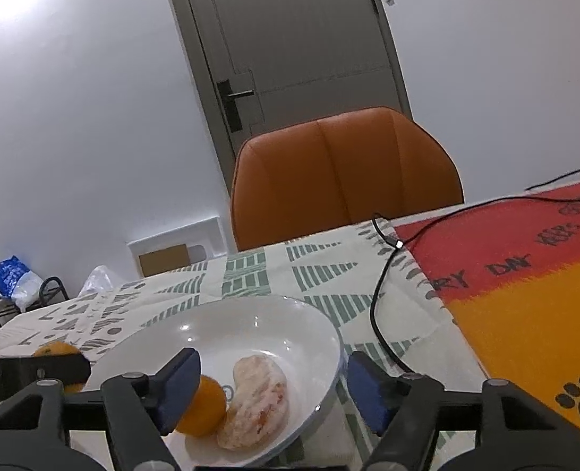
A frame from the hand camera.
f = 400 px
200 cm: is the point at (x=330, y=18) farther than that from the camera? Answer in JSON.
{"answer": false}

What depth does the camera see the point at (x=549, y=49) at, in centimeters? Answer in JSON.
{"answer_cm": 68.4}

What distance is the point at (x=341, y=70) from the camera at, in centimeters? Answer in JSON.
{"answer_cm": 168.0}

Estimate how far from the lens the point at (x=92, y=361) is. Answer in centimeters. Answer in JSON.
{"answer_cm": 37.6}

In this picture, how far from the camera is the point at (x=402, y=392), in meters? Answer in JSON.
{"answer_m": 0.089}

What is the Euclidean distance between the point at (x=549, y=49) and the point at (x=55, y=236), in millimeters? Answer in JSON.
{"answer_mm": 2177}

